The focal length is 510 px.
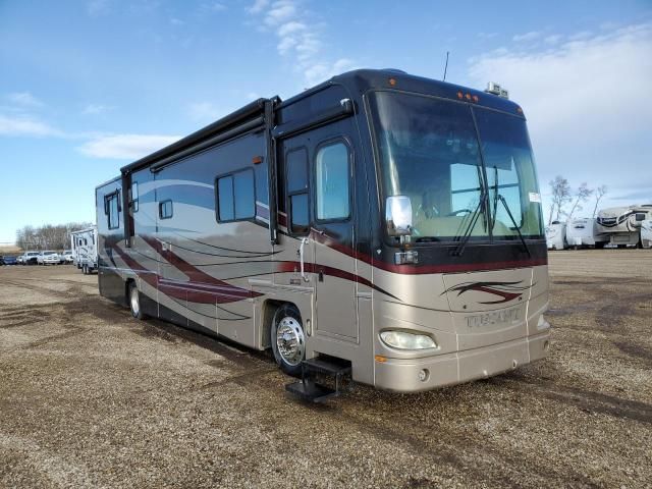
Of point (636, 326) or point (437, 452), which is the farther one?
point (636, 326)

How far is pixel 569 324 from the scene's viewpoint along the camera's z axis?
28.6ft

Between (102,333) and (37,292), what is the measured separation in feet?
33.5

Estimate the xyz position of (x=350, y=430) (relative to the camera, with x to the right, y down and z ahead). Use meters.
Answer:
(0.21, 1.55, 4.22)

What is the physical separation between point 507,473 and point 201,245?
5132 millimetres

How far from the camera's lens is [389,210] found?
3943mm

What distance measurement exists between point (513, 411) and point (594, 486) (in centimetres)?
136

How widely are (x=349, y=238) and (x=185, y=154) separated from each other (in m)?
4.23

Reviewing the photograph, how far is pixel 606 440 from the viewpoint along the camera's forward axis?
3924 mm

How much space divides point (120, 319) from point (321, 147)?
7.75 m

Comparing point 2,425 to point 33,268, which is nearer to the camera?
point 2,425

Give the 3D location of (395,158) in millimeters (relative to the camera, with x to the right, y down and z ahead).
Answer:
(575, -709, 4184)

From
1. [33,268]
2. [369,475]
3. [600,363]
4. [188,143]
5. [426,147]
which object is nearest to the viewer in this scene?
[369,475]

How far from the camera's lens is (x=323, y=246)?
4.79m

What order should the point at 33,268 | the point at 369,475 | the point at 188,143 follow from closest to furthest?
the point at 369,475
the point at 188,143
the point at 33,268

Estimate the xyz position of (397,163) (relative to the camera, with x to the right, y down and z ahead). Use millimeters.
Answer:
(592, -667, 4184)

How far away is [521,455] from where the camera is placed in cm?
370

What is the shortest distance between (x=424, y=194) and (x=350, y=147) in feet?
2.48

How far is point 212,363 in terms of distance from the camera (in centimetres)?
667

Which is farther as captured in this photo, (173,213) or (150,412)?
(173,213)

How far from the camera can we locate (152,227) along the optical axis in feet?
29.7

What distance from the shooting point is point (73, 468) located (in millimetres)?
3693

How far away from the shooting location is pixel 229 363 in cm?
662
